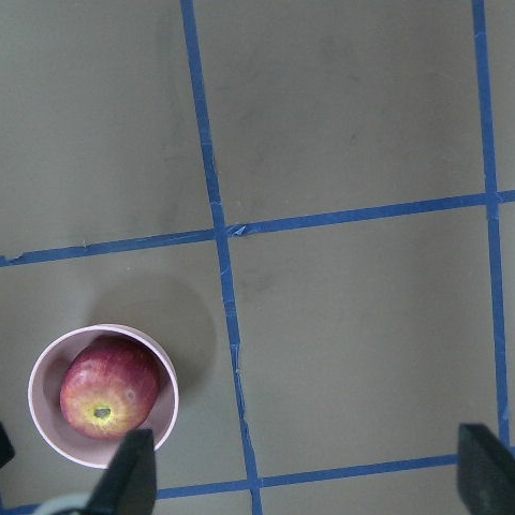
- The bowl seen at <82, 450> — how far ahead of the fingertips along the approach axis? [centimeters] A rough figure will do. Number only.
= 24
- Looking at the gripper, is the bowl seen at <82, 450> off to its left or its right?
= left
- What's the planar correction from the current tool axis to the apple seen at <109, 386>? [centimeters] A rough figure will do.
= left 13, down 6
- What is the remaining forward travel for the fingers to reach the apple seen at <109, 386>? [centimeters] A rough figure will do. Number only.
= 21
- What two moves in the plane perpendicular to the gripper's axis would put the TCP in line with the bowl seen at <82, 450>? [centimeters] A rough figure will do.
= left 17, down 13
